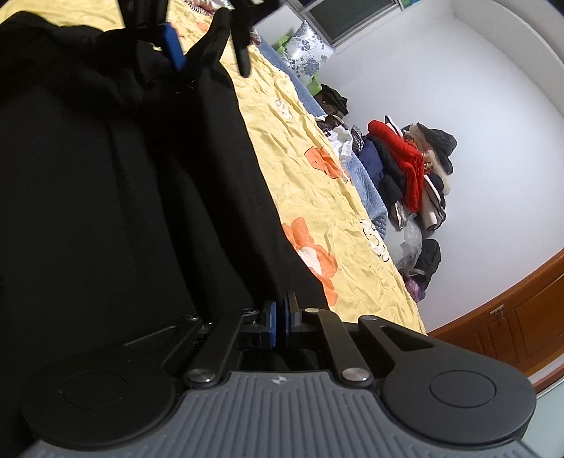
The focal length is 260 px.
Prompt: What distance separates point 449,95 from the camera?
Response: 2.00 m

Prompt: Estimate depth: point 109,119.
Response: 0.13 m

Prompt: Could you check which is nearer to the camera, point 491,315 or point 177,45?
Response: point 177,45

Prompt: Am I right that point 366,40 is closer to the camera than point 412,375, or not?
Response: no

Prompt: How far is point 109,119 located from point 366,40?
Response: 3.17 m

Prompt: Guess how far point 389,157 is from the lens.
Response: 1.65 m

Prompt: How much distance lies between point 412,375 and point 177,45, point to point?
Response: 0.22 m

